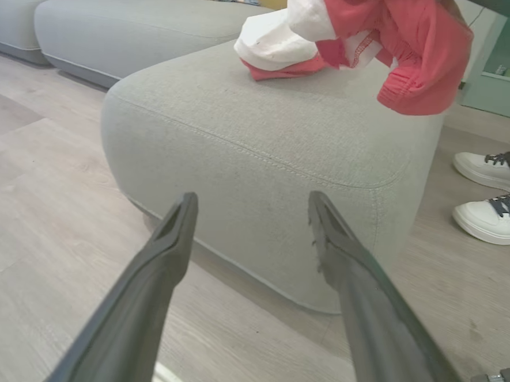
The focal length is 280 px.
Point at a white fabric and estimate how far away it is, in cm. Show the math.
Location: (269, 46)
Opposite edges: (264, 14), (282, 68)
Apparent span = √((282 - 264)² + (68 - 14)²) = 57 px
Actual span ≈ 8.2 cm
Distance from the camera = focal length · actual span / apparent span = 280 · 8.2 / 57 = 40.3 cm
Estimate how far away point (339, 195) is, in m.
0.325
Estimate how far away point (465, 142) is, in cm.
109.7
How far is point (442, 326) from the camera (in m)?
0.519
